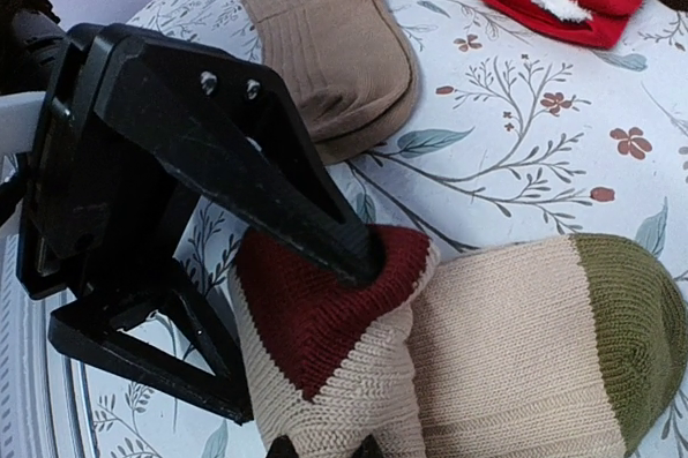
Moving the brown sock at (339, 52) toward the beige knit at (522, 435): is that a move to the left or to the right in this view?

right

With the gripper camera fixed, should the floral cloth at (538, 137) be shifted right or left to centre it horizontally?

left

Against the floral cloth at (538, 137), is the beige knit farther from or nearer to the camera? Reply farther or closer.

closer

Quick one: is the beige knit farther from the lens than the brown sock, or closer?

closer

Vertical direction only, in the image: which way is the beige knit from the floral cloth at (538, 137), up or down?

down

